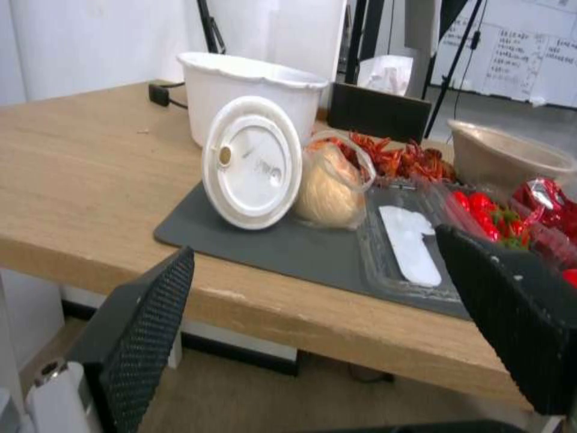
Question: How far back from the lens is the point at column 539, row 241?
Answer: The distance from the camera to the point at column 539, row 241 is 30.3 centimeters.

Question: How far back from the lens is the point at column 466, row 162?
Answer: The distance from the camera to the point at column 466, row 162 is 45.1 centimeters.

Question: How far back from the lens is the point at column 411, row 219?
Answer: The distance from the camera to the point at column 411, row 219 is 32.4 centimeters.

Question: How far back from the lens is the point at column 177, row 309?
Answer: The distance from the camera to the point at column 177, row 309 is 10.2 centimeters.

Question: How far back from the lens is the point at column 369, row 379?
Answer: The distance from the camera to the point at column 369, row 379 is 112.7 centimeters.

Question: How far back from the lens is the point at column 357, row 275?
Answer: The distance from the camera to the point at column 357, row 275 is 23.8 centimeters.

